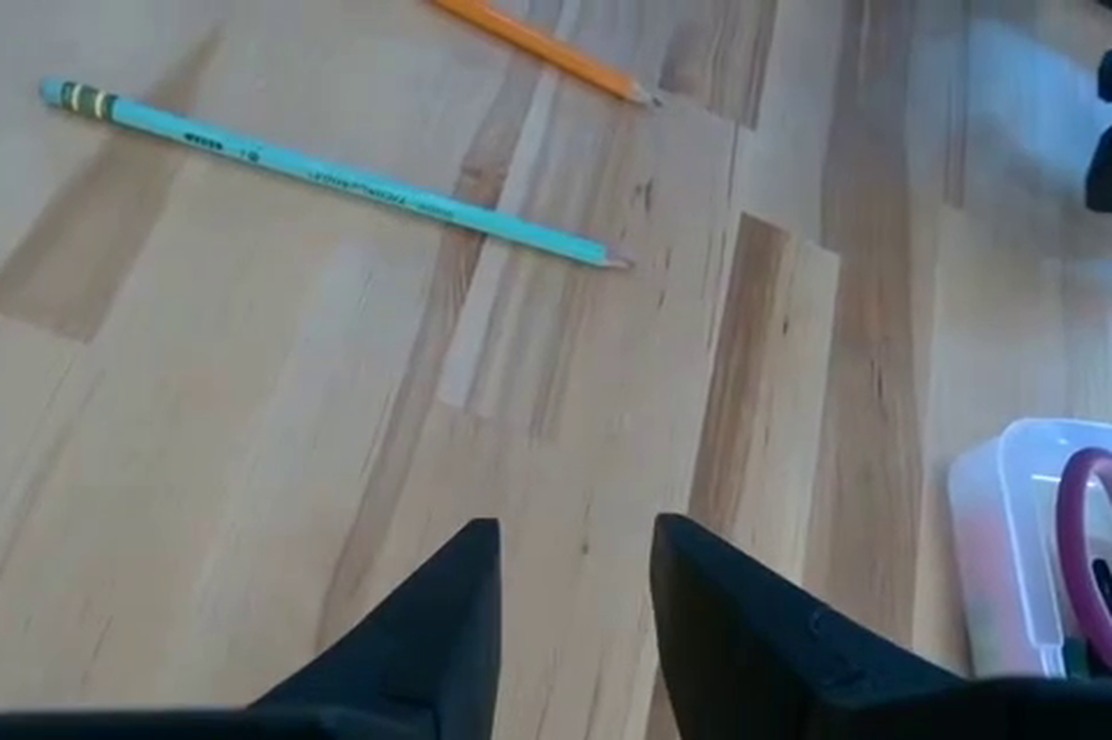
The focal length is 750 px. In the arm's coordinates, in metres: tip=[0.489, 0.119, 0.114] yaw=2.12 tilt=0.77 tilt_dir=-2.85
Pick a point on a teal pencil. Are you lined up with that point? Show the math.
Teal pencil: pixel (75, 95)
Where the gripper would land if lowered straight down: (444, 628)
Error right in the picture ≈ -0.116 m
Error up in the picture ≈ 0.144 m
Picture right, in the arm's axes = (cos(yaw), sin(yaw)) = (cos(2.12), sin(2.12)) = (-0.522, 0.853)
Picture up, in the arm's axes = (-sin(yaw), cos(yaw)) = (-0.853, -0.522)
Move = error right × picture right + error up × picture up = -0.116 × (-0.522, 0.853) + 0.144 × (-0.853, -0.522) = (-0.062, -0.174) m
New position = tip + move = (0.489, 0.119) + (-0.062, -0.174) = (0.427, -0.055) m
Length of the move = √((-0.062)² + (-0.174)²) = 0.185 m
Lined up (within 0.02 m)? 0.185 ≥ 0.02, so no
